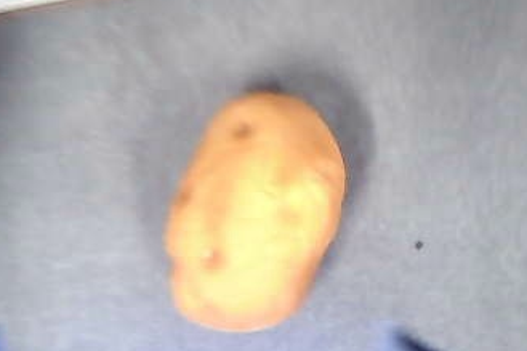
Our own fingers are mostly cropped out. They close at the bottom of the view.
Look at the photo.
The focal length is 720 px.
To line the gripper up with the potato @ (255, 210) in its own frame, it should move 0.8 in to the right and 0.9 in down.
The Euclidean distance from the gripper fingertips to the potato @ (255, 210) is 4.9 in.
